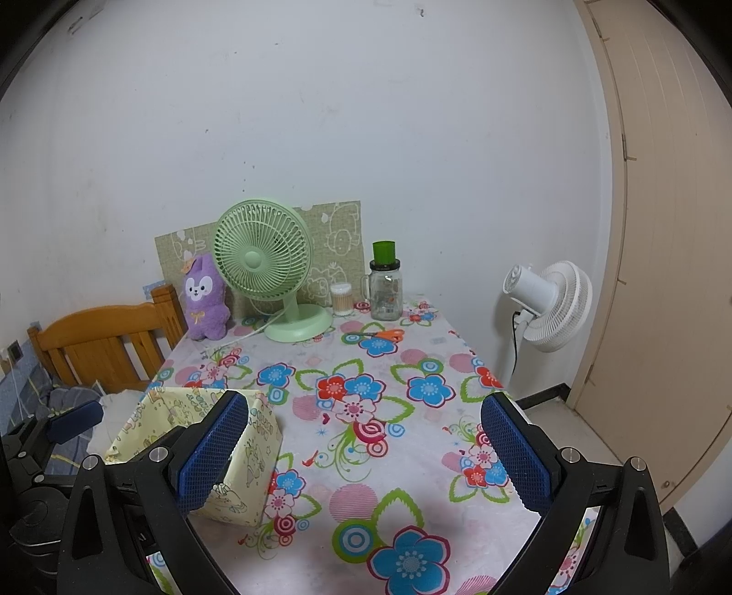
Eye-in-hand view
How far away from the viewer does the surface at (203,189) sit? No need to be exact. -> Roughly 60 centimetres from the viewpoint.
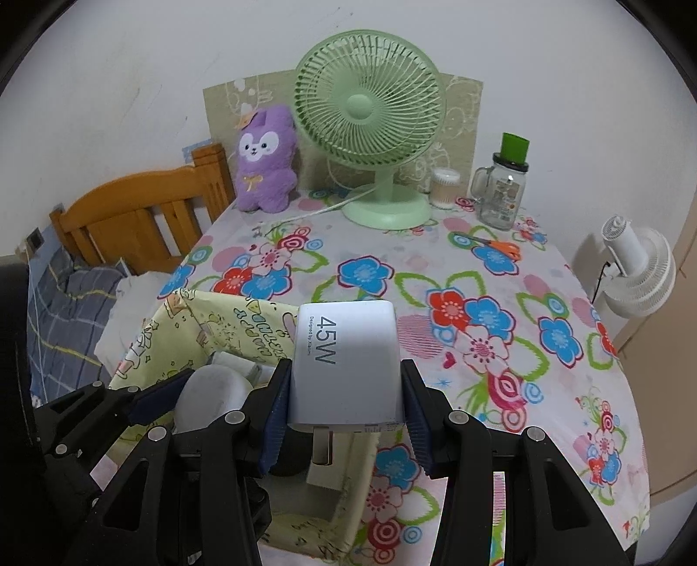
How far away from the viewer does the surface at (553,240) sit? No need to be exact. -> Roughly 59 centimetres from the viewpoint.
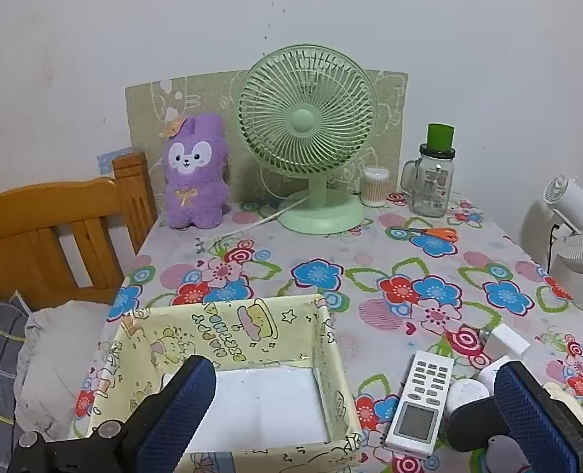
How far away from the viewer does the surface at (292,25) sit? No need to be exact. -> Roughly 57 centimetres from the viewpoint.
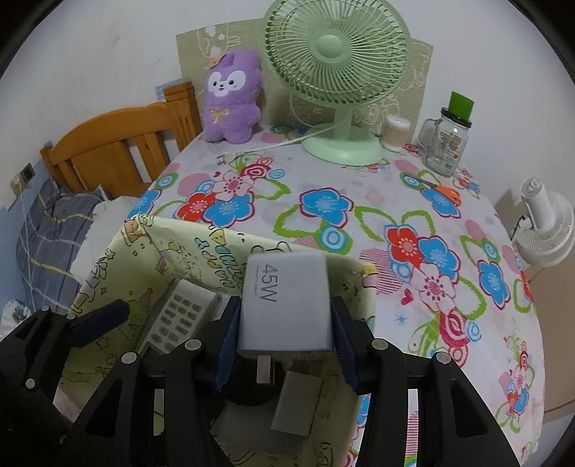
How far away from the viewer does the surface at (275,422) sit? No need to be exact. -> Roughly 11 centimetres from the viewpoint.
